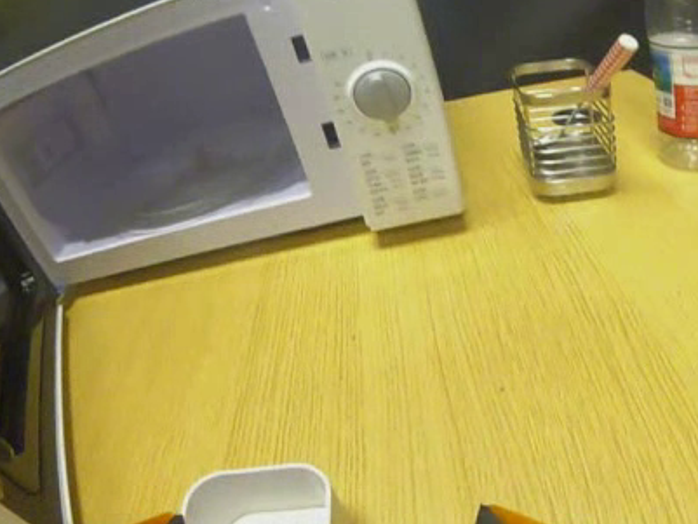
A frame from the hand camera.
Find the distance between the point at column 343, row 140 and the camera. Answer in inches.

About 14.8 in.

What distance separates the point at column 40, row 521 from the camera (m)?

About 0.221 m.

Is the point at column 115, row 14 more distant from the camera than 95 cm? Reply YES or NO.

NO.

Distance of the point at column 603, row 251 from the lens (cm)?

About 35.2 cm.

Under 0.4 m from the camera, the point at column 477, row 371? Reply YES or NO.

YES.

